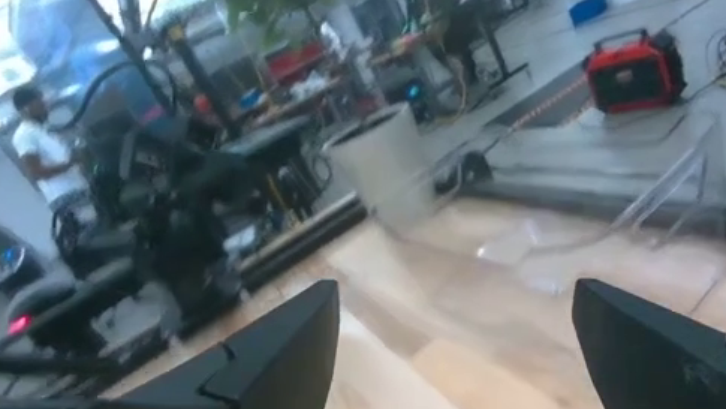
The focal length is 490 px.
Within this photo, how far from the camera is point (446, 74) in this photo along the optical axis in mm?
4150

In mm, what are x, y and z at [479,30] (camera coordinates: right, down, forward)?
(1027, -1520, 4188)

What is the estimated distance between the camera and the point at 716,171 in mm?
394

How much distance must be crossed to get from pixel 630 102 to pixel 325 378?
3318mm

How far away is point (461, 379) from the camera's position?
0.343 m

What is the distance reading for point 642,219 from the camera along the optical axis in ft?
1.311

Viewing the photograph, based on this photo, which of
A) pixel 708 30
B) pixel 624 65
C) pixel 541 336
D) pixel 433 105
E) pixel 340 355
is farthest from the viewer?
pixel 433 105

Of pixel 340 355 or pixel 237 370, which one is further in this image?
pixel 340 355

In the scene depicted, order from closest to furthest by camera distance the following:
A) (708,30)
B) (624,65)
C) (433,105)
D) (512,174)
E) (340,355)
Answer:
(340,355) → (512,174) → (624,65) → (708,30) → (433,105)

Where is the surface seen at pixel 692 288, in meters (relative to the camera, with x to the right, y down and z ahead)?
(0.223, 0.057, 0.307)

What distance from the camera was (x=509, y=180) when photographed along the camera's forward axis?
1.930 ft

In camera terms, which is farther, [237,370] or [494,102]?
[494,102]

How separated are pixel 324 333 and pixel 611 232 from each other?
38.8 centimetres

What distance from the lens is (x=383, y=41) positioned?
4.006 m

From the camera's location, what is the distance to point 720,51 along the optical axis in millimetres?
2838

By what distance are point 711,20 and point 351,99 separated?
2.668 meters

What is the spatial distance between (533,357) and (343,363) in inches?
7.08

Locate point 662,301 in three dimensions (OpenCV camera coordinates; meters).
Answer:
(0.204, 0.066, 0.311)

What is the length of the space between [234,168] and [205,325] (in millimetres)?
244

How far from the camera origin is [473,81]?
4217mm

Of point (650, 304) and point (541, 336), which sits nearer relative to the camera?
point (650, 304)

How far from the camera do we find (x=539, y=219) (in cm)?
49.5

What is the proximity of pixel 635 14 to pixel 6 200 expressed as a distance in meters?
5.150
